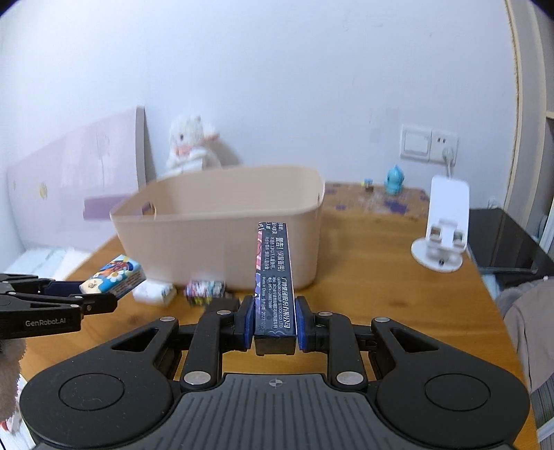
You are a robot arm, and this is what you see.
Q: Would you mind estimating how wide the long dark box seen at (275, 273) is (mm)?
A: 18
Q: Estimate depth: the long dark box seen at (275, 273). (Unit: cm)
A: 13.5
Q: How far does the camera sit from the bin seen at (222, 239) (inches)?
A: 10.8
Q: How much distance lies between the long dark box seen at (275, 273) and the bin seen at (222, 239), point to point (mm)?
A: 152
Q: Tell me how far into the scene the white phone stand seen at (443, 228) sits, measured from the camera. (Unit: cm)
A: 30.7
